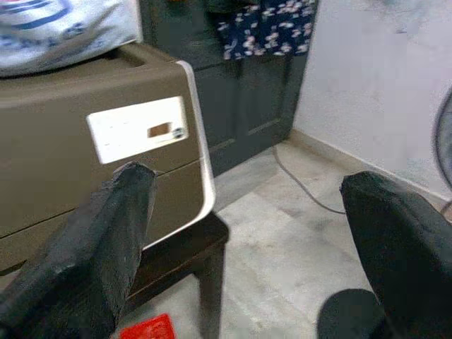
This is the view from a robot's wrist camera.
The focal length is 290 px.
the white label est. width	1.9 inches
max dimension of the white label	4.0 inches
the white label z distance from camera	11.2 inches
